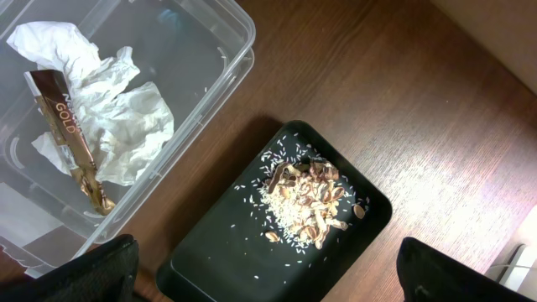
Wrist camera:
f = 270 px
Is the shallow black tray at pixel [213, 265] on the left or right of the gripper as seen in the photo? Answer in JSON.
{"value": "left"}

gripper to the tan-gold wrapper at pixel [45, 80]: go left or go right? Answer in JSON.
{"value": "left"}

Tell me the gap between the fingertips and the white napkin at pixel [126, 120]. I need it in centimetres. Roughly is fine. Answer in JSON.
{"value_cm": 29}

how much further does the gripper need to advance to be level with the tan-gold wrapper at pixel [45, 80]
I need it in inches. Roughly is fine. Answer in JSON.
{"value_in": 8}

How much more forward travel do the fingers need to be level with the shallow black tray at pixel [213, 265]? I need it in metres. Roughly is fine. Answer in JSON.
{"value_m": 0.20}

